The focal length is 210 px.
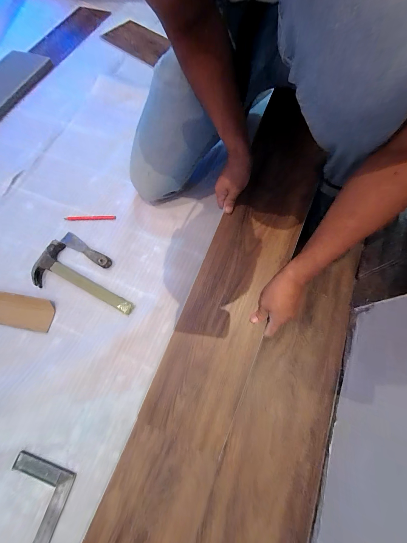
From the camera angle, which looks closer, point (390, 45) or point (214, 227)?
point (390, 45)

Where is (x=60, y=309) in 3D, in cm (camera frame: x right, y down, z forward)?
(-36.0, 9.5, 52.7)

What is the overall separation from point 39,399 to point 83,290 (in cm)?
24.7

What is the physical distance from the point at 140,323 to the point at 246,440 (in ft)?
1.073

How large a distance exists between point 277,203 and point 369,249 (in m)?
0.252

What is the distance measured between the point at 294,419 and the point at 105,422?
38.7 cm

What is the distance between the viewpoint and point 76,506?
38.6 centimetres

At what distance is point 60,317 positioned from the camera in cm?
51.8

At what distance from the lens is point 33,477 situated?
16.09 inches

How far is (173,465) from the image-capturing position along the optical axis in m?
0.403

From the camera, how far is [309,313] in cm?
50.1

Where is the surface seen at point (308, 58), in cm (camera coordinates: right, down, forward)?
(8.9, -18.1, 17.8)

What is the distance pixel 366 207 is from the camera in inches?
11.44

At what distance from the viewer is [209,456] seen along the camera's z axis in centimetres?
40.5

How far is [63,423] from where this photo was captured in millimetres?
436

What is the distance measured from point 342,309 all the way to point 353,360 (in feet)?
0.392

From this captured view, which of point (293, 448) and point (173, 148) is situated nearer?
point (293, 448)

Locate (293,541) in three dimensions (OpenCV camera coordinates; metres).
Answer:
(0.156, 0.466, 0.362)

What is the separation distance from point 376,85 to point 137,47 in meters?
1.147

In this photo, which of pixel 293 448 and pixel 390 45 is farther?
pixel 293 448

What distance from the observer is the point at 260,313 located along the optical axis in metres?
0.446

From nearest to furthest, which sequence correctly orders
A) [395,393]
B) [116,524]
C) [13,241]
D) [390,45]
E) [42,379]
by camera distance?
[390,45] < [395,393] < [116,524] < [42,379] < [13,241]

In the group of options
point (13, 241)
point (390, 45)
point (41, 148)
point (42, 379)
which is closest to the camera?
point (390, 45)
